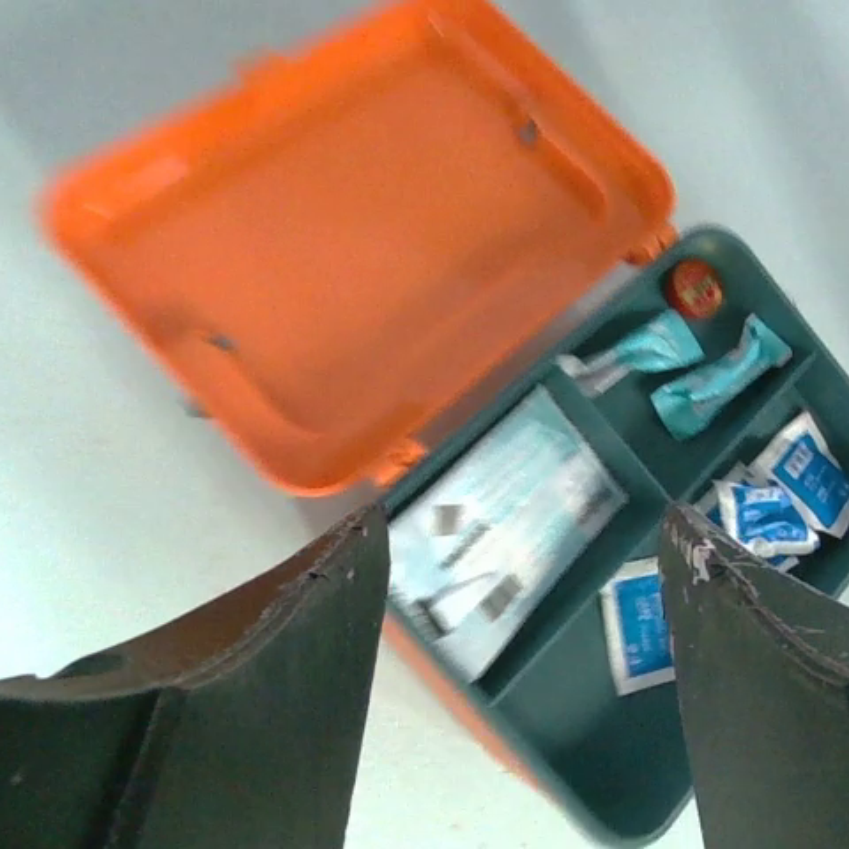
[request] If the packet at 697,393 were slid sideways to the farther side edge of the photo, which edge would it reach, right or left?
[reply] Left.
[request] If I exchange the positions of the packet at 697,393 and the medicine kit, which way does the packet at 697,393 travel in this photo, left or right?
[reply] Left.
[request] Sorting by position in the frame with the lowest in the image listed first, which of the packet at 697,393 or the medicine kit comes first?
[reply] The packet.
